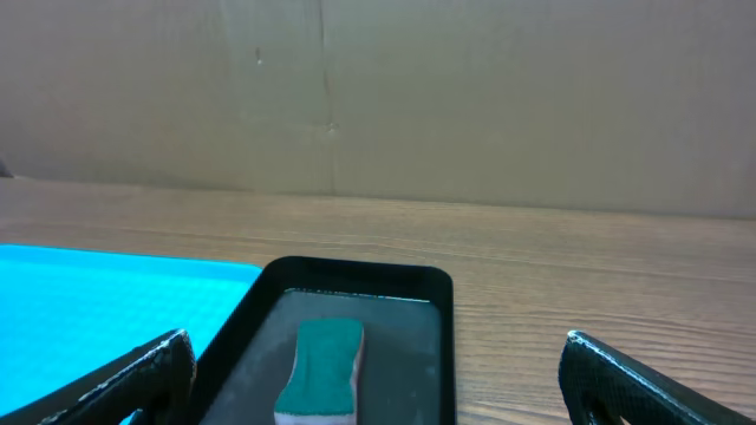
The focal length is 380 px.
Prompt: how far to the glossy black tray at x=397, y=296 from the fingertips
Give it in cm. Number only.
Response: 30.8

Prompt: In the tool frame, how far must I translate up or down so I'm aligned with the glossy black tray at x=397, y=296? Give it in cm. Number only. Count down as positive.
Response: 17.5

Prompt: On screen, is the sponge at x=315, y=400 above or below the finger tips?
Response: Below.

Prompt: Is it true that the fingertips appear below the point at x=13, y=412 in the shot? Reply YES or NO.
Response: NO.

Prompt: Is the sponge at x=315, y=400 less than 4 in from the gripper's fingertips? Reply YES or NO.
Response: NO.

